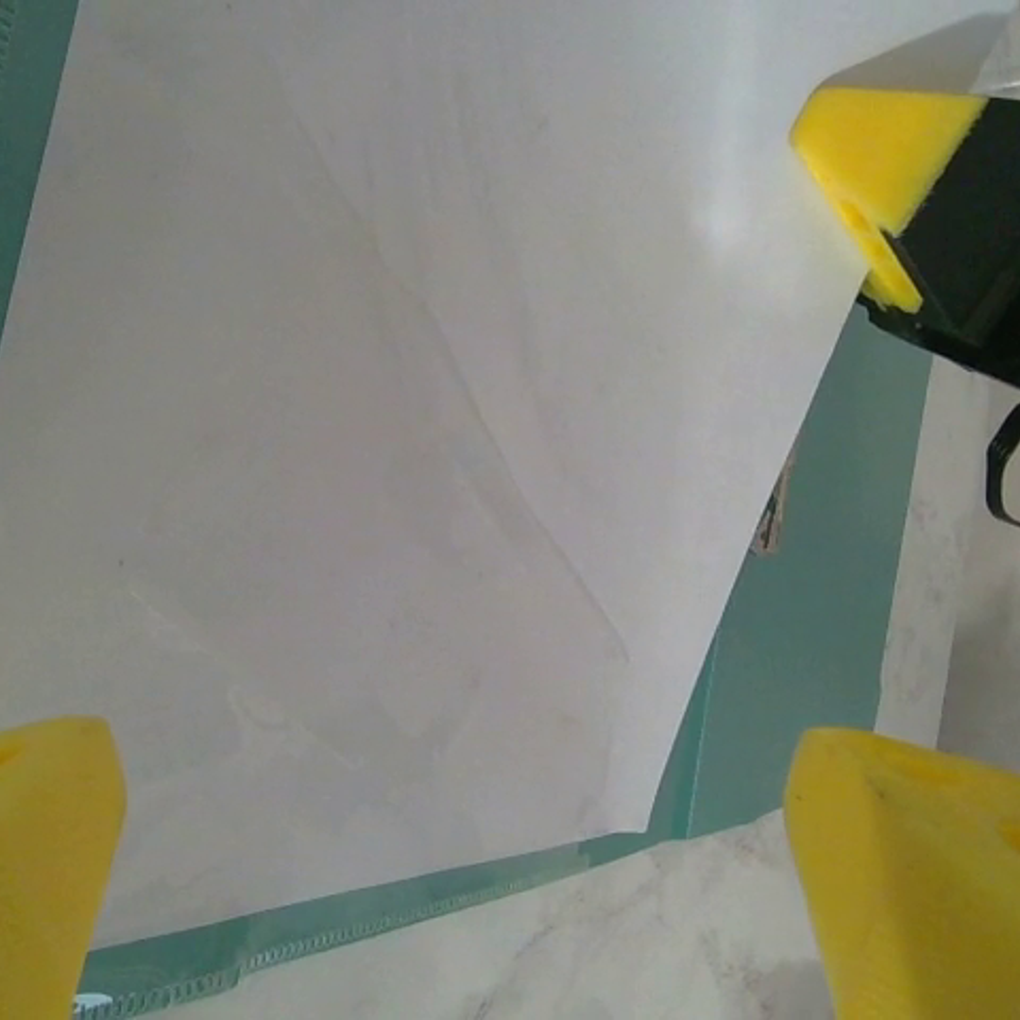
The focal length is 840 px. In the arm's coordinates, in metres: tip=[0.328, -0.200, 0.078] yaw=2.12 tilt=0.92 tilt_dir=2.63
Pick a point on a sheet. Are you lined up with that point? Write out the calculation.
Sheet: at (423, 324)
Going straight down, the gripper lands at: (160, 648)
Offset right in the image ≈ 0.061 m
Offset up in the image ≈ 0.058 m
Image right, in the arm's axes = (cos(yaw), sin(yaw)) = (cos(2.12), sin(2.12)) = (-0.522, 0.853)
Image up, in the arm's axes = (-sin(yaw), cos(yaw)) = (-0.853, -0.522)
Move = offset right × image right + offset up × image up = 0.061 × (-0.522, 0.853) + 0.058 × (-0.853, -0.522) = (-0.081, 0.022) m
Target = tip + move = (0.328, -0.200) + (-0.081, 0.022) = (0.247, -0.178) m
Length of the move = √((-0.081)² + 0.022²) = 0.084 m
Lined up (within 0.02 m)? 0.084 ≥ 0.02, so no
